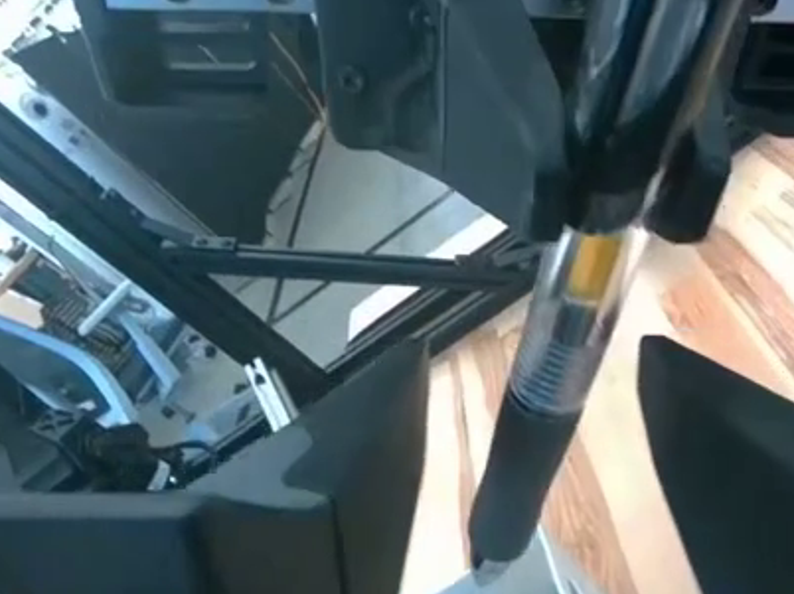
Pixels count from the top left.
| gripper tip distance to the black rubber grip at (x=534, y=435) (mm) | 22 |
